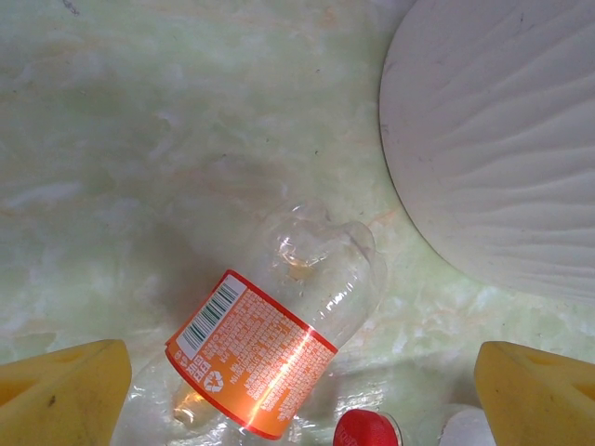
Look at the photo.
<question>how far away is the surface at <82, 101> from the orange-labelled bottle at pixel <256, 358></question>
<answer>0.139m</answer>
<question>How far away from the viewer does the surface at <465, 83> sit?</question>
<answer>0.139m</answer>
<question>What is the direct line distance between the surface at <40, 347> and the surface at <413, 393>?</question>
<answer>0.196m</answer>
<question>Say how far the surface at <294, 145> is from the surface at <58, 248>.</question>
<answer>0.124m</answer>
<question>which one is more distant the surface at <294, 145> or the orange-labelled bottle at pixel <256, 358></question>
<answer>The surface at <294, 145></answer>
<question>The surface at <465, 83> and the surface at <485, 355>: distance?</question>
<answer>0.101m</answer>
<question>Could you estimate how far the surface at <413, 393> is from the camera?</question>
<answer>0.216m</answer>
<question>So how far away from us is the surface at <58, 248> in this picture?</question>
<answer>0.160m</answer>
